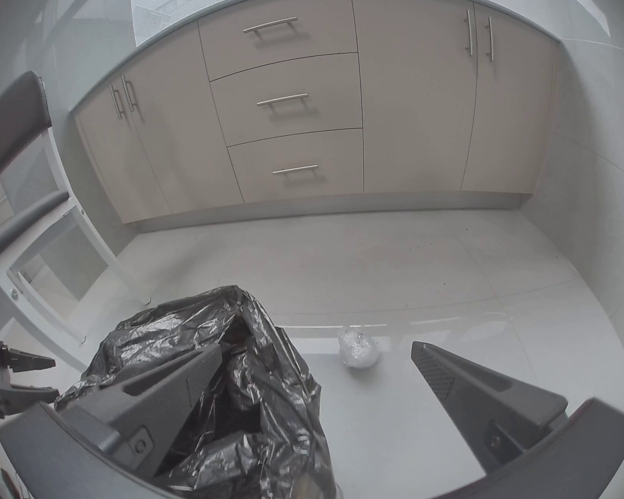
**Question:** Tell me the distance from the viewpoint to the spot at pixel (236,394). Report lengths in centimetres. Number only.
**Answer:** 14.0

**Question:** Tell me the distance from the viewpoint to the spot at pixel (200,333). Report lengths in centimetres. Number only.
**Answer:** 14.6

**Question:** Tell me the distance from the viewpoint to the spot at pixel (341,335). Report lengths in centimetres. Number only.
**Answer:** 36.5

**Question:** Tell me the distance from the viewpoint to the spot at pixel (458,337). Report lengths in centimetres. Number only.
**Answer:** 36.3

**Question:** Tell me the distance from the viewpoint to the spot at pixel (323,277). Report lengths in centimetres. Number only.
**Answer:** 56.4

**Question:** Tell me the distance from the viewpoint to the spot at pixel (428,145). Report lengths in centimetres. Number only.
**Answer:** 55.0

